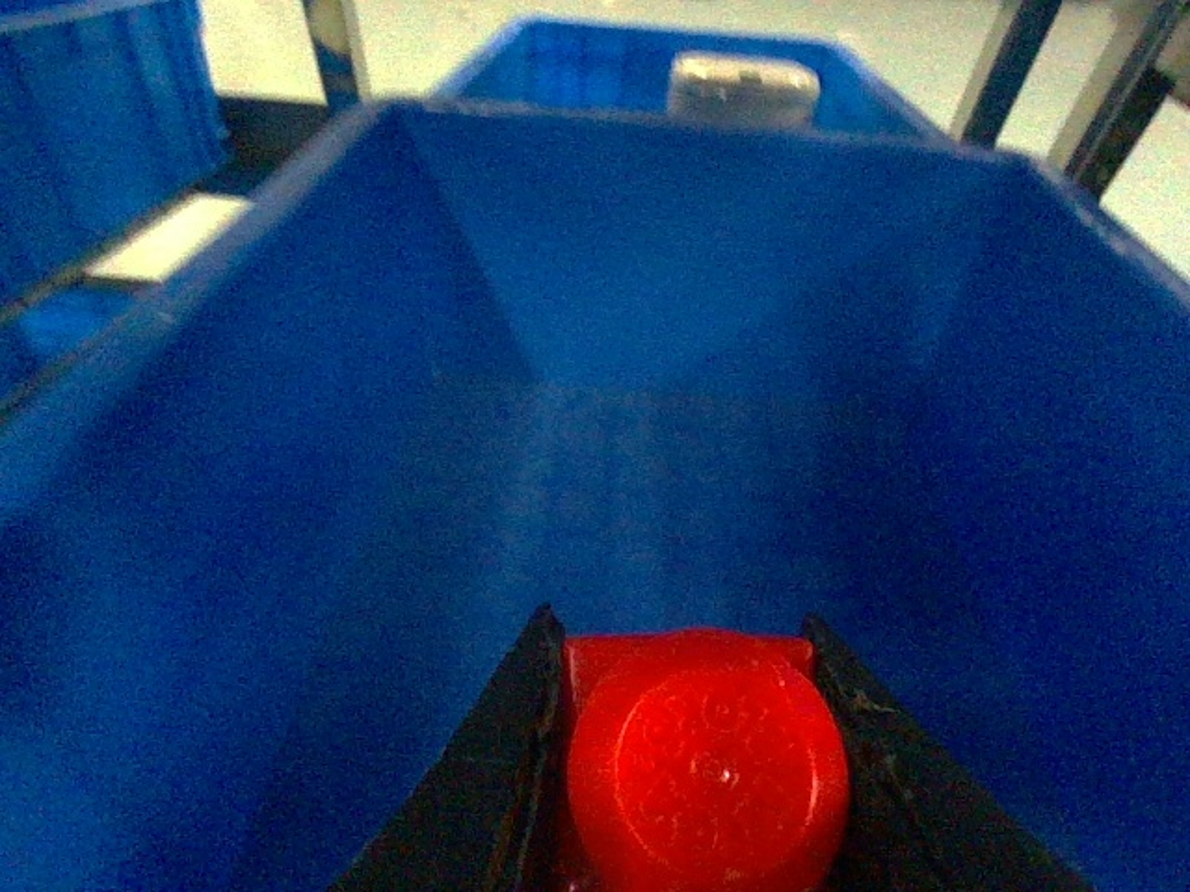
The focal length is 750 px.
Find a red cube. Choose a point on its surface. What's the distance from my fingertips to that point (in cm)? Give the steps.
Where the fingertips would meet: at (675, 630), depth ≈ 10.1 cm
Red cube: at (703, 753), depth ≈ 7.0 cm
Ahead = object depth − fingertip depth = 7.0 − 10.1 = -3.1 cm
Right of the fingertips ≈ 0.0 cm
Down from the fingertips ≈ 0.5 cm
Total distance = √(ahead² + right² + down²) = √((-3.1)² + 0.0² + 0.5²) = 3.1 cm
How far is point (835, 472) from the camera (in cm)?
44.8
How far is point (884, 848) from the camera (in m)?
0.068
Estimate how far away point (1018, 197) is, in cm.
38.9
